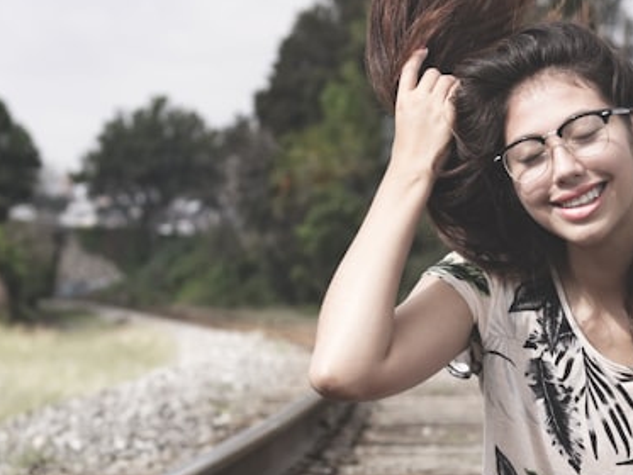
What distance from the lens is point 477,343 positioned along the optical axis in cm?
278

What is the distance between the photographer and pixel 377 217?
2557 millimetres

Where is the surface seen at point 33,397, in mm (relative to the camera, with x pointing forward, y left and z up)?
(12515, 2101, -1204)

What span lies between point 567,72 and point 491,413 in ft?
1.93

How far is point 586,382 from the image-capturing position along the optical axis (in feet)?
8.67

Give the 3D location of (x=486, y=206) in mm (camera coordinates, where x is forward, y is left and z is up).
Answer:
(2710, -280, 53)

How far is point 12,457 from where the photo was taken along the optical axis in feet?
26.5

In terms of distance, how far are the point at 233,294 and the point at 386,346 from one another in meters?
53.7

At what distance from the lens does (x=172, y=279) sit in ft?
234

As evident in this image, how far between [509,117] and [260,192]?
54732 mm

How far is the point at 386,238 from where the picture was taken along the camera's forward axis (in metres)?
2.54

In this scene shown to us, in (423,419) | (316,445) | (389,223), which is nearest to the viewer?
(389,223)

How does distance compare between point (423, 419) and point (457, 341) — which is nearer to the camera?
point (457, 341)

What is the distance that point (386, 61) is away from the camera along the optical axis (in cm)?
275

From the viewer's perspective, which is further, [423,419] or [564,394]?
[423,419]

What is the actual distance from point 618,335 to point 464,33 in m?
0.56

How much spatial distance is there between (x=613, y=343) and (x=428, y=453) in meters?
5.79

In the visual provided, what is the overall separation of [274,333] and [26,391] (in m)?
15.4

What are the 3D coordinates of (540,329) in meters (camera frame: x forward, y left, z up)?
(2.69, -0.37, -0.15)

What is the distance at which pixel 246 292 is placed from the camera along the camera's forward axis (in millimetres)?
55023

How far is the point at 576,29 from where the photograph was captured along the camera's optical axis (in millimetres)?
2607

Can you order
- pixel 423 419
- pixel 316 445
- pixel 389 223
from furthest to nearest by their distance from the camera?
pixel 423 419 → pixel 316 445 → pixel 389 223
